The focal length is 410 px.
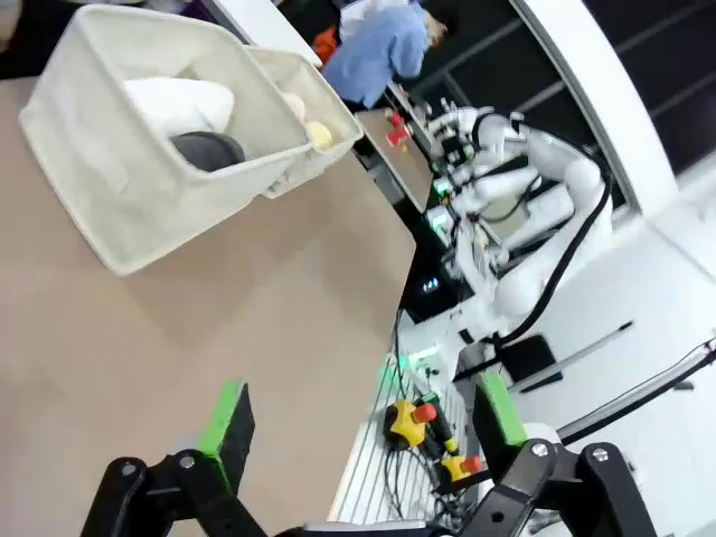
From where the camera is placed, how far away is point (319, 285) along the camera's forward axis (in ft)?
1.99

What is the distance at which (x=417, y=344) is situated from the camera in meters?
1.06

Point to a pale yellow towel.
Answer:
(320,134)

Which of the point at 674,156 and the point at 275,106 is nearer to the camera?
the point at 275,106

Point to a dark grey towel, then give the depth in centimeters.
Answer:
[209,150], 41.4 centimeters

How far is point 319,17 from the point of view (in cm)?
402.0

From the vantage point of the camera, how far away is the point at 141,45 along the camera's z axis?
0.35 metres

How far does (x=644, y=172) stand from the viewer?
3491 millimetres

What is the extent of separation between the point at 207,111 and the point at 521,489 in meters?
0.51

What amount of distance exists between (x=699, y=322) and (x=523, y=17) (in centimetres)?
344.7

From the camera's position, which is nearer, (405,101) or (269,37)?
(269,37)

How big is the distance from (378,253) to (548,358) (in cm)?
185.4

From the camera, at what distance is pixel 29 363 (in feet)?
0.71

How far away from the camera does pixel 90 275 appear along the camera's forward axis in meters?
0.30

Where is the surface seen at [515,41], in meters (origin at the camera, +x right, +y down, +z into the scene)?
(1.708, -2.521, 3.651)

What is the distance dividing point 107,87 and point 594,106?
4.42 meters

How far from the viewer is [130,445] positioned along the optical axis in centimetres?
25.7

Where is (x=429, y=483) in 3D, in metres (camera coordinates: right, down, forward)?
(0.165, 0.479, 0.836)

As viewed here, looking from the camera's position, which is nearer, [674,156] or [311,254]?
[311,254]
